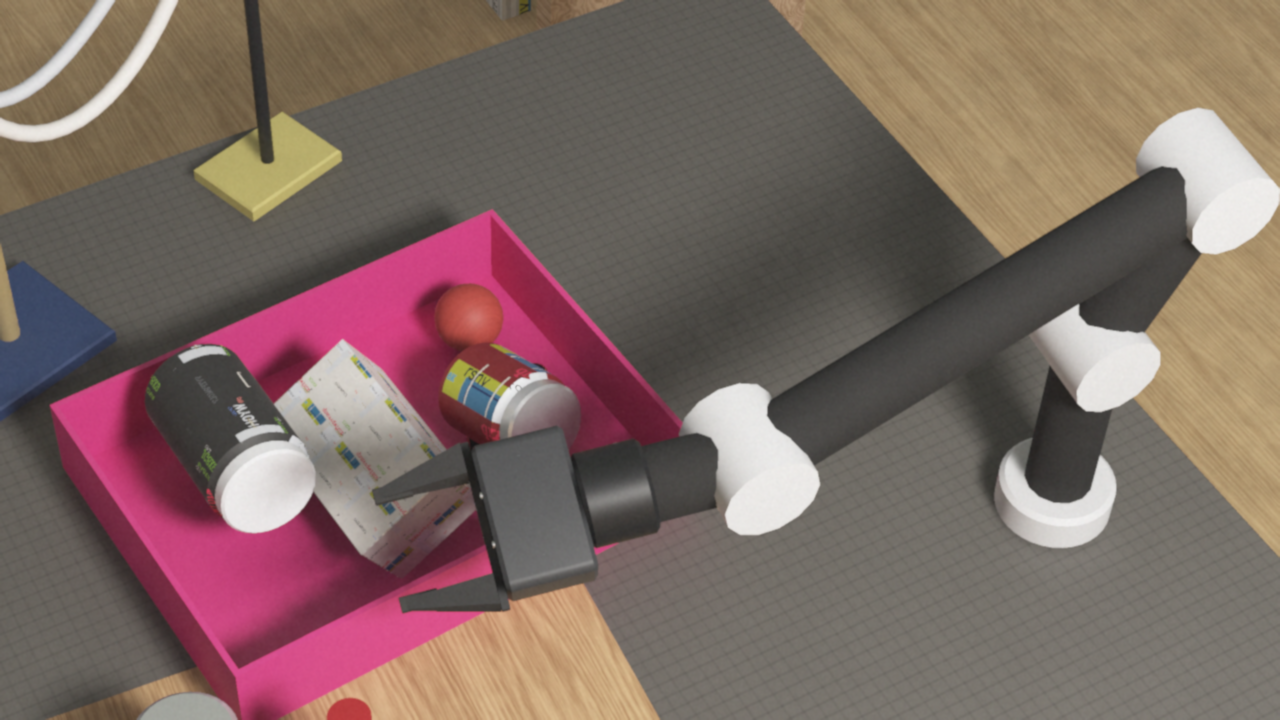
Which object lies further away from the lens, the jar seen at x=504, y=396 or point x=747, y=6? Answer: point x=747, y=6
Checking: how far is the box seen at x=367, y=454 from my camera right now? (in metres) Answer: It's about 1.88 meters away.
the depth at point x=4, y=305? (in metres) Answer: 2.01 meters, roughly.
Estimate how far from the lens the ball seen at x=468, y=316 is. (in metres) Answer: Depth: 2.02 meters.
Distance between the jar seen at x=504, y=396 and the ball seen at x=468, y=316 please
(in metres) Answer: Somewhere around 0.14 meters.
How far is point x=986, y=595 from me, looking through this camera? (in metres) Answer: Around 1.92 meters.
Estimate how far from the lens point x=527, y=325 is. (in metres) Answer: Maybe 2.09 meters.
